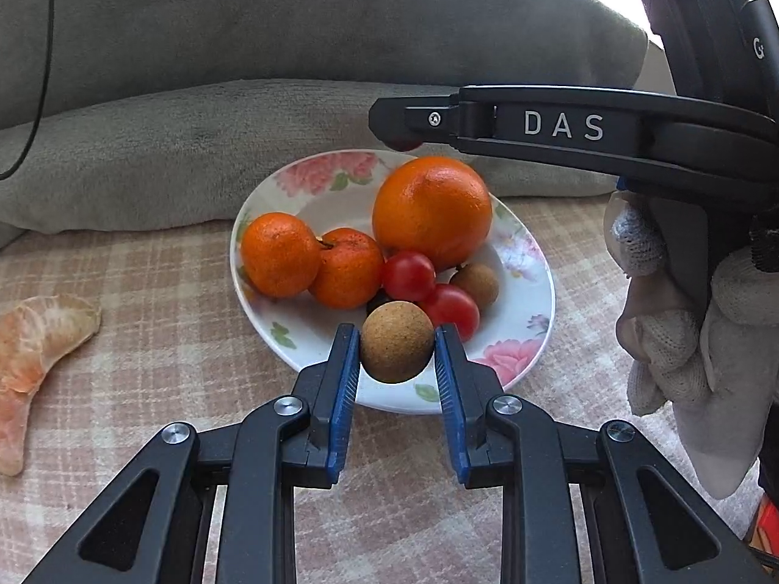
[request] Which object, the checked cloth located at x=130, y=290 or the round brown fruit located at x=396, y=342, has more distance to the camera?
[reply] the checked cloth
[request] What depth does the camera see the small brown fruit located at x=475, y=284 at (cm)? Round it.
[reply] 20 cm
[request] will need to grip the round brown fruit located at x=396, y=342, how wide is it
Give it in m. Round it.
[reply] 0.02 m
